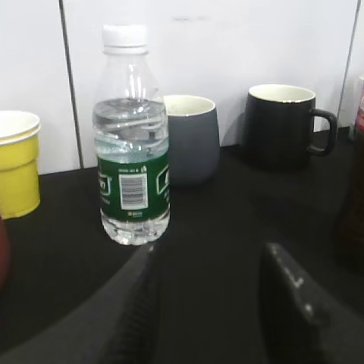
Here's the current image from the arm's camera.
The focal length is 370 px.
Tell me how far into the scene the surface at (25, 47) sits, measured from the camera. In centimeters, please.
37 centimeters
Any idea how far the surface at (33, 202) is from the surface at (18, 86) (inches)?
5 inches
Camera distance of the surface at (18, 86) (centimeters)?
38 centimeters
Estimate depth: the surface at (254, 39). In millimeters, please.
461 millimeters
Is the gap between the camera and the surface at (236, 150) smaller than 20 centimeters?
No
